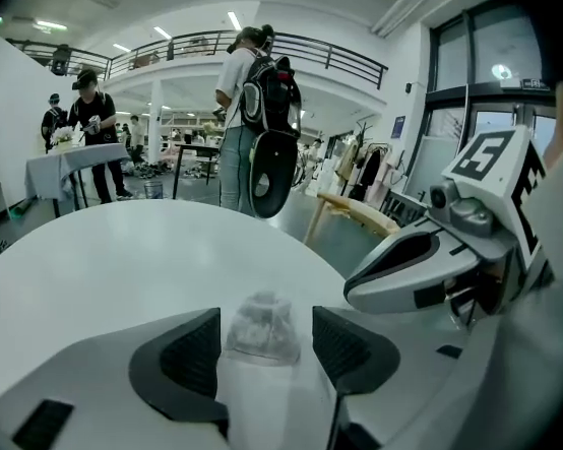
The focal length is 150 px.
(1) Please identify which of point (x=167, y=162) and point (x=390, y=155) is nearest the camera.
Solution: Point (x=390, y=155).
(2) What's the additional depth of point (x=336, y=107) compared with point (x=186, y=146)?
Solution: 7.2 feet.
(3) How far back from the lens is point (x=215, y=192)?
Solution: 8.5 feet.
(4) If you measured straight from point (x=395, y=151) to point (x=390, y=155) with a ruler, what would you get?
Solution: 0.4 feet.
(5) What's the length of the vector from point (x=215, y=192) to point (x=336, y=107)?
Solution: 13.3 feet.
(6) Which is farther from the spot the photo was taken from, point (x=366, y=115) or point (x=395, y=151)?
Solution: Point (x=366, y=115).
(7) Measure the straight-line distance from point (x=167, y=162) to point (x=366, y=115).
Solution: 18.7 feet.
